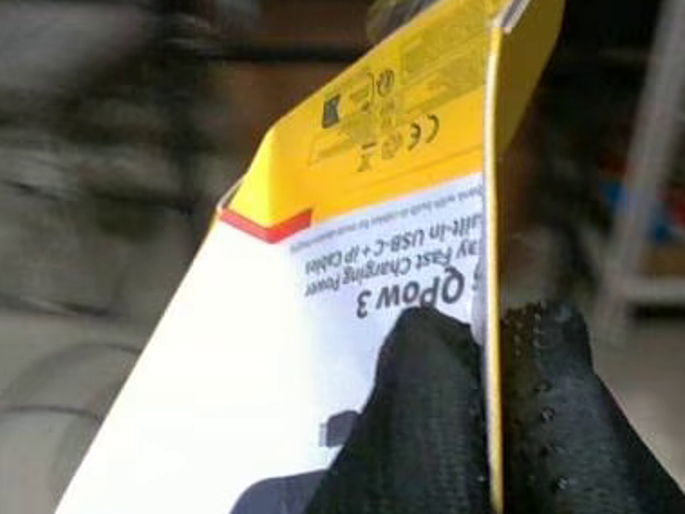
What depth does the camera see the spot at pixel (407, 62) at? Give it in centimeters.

Somewhere near 14.8 cm.

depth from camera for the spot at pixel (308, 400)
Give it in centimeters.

13.2 cm, roughly.

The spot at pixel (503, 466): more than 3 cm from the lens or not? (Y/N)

Y

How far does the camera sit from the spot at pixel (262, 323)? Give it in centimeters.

Depth: 14.9 cm.

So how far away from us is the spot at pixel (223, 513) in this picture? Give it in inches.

4.8 in or so.

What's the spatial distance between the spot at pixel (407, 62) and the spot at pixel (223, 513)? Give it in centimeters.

Roughly 9.1 cm in a straight line.

